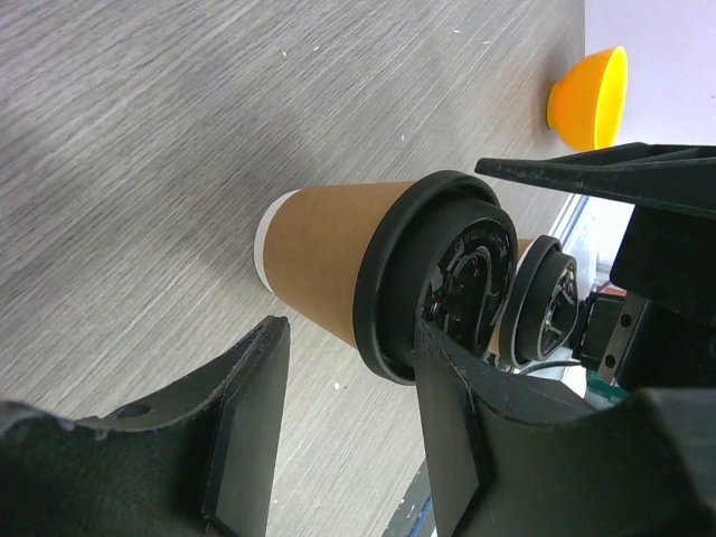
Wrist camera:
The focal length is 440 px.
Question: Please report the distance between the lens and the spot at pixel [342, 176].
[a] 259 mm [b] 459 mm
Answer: [a]

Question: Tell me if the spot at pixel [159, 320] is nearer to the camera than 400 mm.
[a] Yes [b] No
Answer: [a]

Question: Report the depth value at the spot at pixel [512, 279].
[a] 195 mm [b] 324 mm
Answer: [a]

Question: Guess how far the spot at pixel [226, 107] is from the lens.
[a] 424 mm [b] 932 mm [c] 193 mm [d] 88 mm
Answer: [c]

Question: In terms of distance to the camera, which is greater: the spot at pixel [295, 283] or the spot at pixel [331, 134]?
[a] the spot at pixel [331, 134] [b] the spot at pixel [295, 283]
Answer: [a]

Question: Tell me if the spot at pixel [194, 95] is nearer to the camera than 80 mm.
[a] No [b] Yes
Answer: [a]

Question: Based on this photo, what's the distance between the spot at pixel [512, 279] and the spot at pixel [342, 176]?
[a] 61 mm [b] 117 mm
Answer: [b]

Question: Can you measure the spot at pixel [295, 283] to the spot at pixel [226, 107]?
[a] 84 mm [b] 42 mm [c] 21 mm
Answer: [a]

